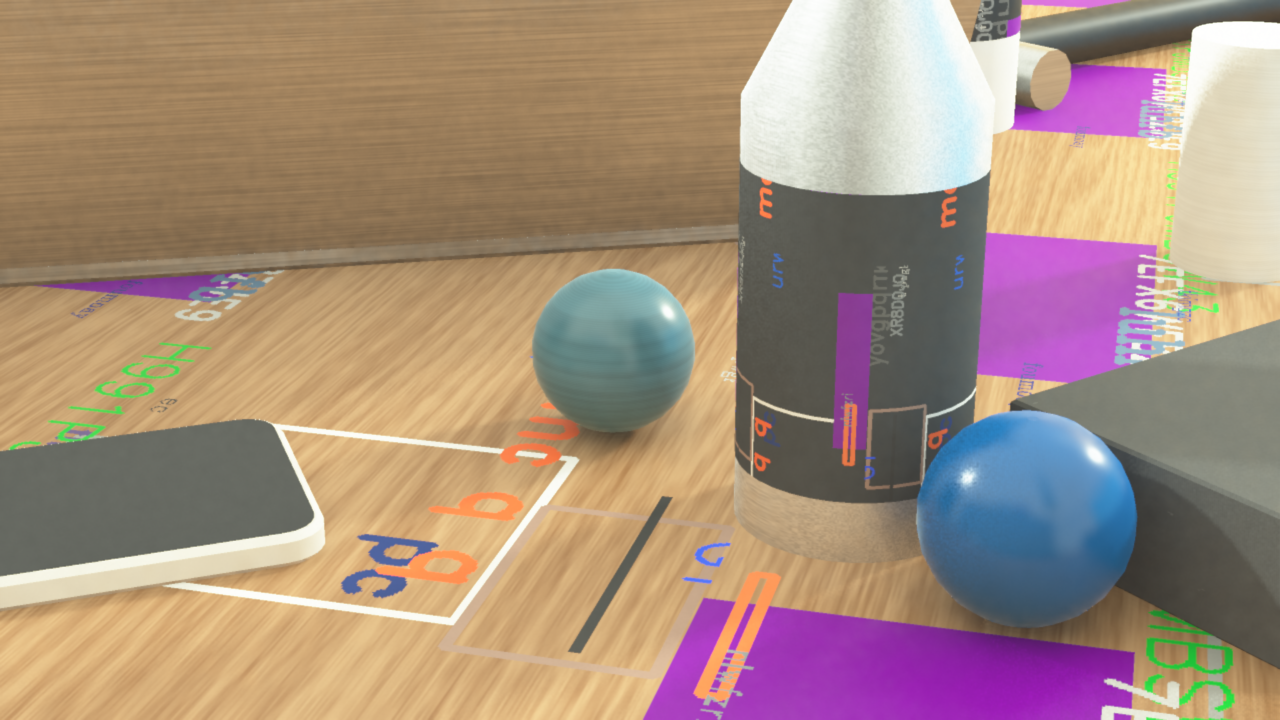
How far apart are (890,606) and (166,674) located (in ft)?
0.504

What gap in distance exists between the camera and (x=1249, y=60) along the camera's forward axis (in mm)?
593

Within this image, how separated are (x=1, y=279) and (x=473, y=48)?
172 millimetres

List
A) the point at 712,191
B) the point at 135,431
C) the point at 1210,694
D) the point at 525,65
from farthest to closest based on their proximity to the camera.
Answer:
1. the point at 712,191
2. the point at 525,65
3. the point at 135,431
4. the point at 1210,694

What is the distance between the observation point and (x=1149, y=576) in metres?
0.412

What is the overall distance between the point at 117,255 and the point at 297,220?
59 millimetres

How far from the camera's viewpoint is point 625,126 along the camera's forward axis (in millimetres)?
612

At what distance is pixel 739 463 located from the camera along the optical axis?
44.7 cm

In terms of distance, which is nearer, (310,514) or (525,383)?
(310,514)

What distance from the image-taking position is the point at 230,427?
0.486 metres

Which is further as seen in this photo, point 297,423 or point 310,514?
point 297,423

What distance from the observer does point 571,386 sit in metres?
0.483

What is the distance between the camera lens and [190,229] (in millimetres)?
611

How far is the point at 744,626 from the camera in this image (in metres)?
0.406

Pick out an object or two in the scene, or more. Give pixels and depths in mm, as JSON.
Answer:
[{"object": "laptop", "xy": [366, 131], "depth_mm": 594}]

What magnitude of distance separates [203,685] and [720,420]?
17.5 cm

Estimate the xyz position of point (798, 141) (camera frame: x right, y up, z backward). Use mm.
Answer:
(34, 46, -403)

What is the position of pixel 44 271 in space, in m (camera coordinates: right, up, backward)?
(-0.192, 0.028, -0.613)
